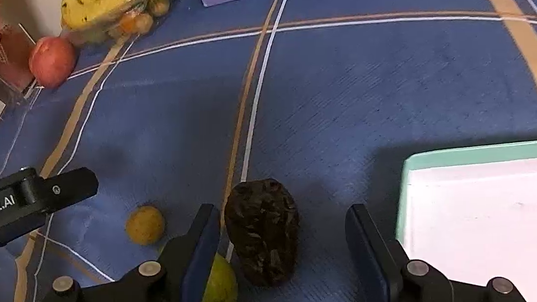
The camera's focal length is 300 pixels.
Q1. For an arm entering from the right edge of the camera's view, which of the dark wrinkled fruit at pixel (x=260, y=211) or the small yellow fruit at pixel (x=146, y=222) is first in line?
A1. the dark wrinkled fruit

Q2. The small yellow fruit at pixel (x=146, y=222) sits toward which compass direction, west or east, if this photo was taken with the camera level and looking south?
A2. east

